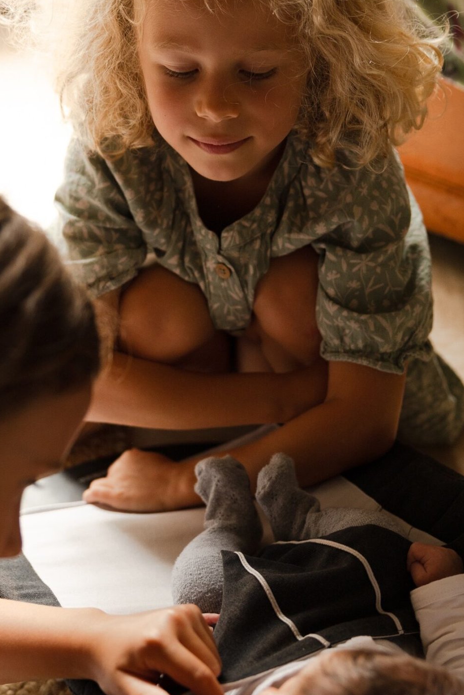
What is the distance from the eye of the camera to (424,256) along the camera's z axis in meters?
1.23

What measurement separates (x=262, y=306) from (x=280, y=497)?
0.26 metres

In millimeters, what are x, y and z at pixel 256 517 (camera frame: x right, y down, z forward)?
(26, 179, 1081)

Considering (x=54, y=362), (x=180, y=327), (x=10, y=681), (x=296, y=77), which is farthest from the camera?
(x=180, y=327)

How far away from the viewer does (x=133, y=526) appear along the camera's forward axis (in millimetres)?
1135

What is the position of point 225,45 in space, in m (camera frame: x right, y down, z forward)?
(-0.01, -0.28, 0.99)

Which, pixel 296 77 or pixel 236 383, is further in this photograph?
pixel 236 383

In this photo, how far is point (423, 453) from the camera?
119 centimetres

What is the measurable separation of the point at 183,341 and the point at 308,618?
0.45 metres

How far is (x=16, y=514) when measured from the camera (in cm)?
64

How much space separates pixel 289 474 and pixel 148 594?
191mm

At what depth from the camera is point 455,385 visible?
136cm

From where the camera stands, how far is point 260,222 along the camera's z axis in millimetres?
1172

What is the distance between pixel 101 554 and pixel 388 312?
42 cm

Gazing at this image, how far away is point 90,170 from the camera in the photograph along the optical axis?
3.89ft

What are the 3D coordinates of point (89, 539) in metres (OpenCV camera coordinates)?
(-0.15, 0.21, 1.11)

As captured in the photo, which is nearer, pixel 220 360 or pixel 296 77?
pixel 296 77

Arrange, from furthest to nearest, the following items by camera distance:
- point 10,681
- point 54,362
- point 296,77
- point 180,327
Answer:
1. point 180,327
2. point 296,77
3. point 10,681
4. point 54,362

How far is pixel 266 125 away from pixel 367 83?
0.42 ft

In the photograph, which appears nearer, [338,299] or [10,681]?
[10,681]

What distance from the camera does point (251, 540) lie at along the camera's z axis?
1049mm

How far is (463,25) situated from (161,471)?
734 mm

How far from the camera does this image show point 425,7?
147 centimetres
